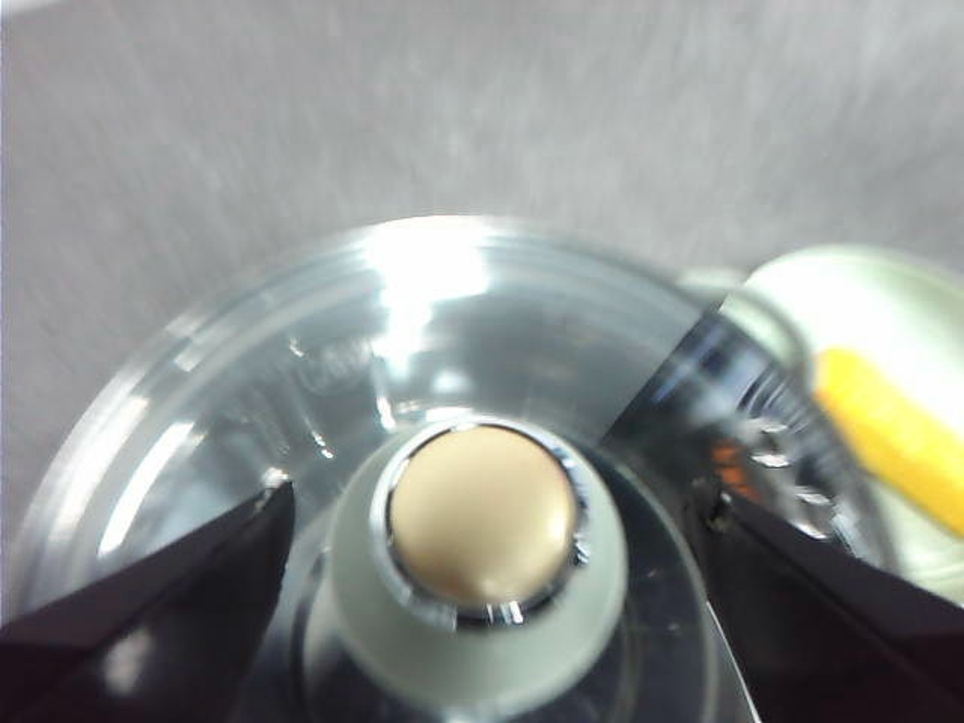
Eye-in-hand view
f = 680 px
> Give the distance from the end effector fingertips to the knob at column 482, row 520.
1.0 cm
